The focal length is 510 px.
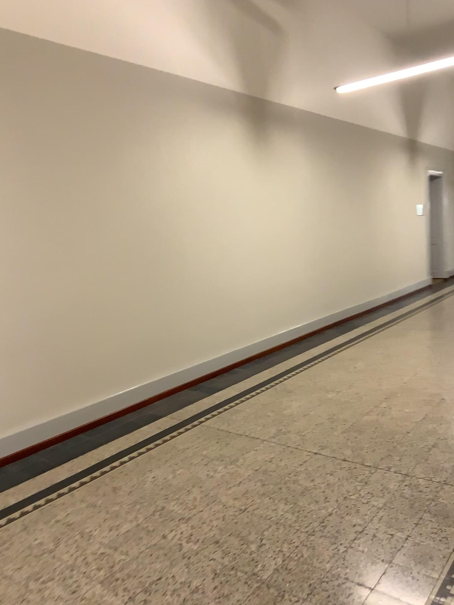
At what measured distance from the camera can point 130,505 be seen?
2840 millimetres

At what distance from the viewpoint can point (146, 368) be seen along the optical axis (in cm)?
461

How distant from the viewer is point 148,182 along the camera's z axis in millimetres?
4602

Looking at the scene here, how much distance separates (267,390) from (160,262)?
5.08ft

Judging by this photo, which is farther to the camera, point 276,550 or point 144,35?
point 144,35

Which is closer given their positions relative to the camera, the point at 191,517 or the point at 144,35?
the point at 191,517

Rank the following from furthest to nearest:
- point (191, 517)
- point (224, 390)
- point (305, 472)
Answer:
point (224, 390)
point (305, 472)
point (191, 517)

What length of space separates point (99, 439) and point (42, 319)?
3.28 feet

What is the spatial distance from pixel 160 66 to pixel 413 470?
3.98 m

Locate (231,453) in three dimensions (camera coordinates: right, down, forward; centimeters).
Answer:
(3, 103, 342)

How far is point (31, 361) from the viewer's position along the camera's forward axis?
145 inches

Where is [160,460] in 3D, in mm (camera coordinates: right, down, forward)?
(-450, 1074, 3393)

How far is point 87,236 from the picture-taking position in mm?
4078

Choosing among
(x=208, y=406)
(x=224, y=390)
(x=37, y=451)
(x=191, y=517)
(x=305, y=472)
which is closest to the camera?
(x=191, y=517)

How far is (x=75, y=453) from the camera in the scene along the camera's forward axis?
141 inches

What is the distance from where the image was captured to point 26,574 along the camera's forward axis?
2.32 meters

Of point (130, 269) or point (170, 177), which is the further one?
point (170, 177)

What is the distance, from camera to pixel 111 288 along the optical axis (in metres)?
4.28

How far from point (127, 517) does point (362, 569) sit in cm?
124

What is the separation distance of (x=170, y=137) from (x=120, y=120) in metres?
0.61

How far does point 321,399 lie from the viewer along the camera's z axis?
4.33 metres

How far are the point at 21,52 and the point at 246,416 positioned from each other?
10.4 feet

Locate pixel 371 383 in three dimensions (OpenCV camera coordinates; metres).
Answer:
(1.32, 0.76, 4.65)
